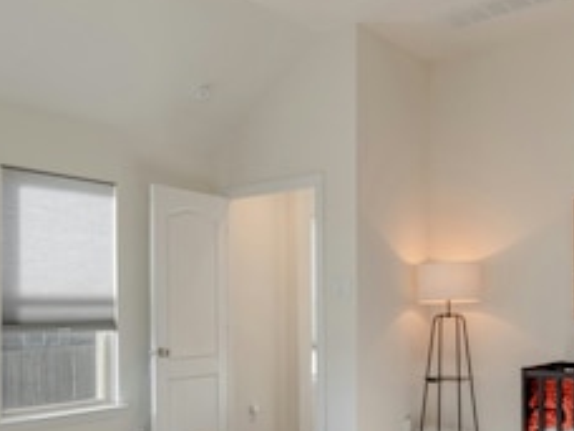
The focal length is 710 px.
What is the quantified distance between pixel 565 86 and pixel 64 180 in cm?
319

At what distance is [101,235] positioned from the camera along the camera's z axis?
441 cm

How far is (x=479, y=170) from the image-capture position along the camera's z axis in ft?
17.1

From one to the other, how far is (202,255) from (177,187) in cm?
50

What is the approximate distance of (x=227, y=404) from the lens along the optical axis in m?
5.01

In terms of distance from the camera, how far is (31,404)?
392cm

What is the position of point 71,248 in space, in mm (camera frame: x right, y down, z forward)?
(-1338, 204, 4217)

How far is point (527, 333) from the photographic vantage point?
4870 millimetres

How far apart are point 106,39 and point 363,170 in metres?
1.76

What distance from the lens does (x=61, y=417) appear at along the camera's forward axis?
13.0 feet

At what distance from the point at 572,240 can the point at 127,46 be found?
2981 mm

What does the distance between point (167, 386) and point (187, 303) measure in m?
0.59

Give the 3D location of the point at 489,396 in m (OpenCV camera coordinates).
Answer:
(1.32, 1.25, 4.94)

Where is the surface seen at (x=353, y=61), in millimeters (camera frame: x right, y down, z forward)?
(362, -917, 4712)

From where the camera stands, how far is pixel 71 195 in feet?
14.0

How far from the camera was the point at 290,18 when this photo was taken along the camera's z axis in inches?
182

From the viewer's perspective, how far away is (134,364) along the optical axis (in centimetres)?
449

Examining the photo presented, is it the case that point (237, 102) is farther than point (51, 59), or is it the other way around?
point (237, 102)

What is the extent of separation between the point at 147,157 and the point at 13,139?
3.26 feet

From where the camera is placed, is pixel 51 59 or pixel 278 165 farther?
pixel 278 165
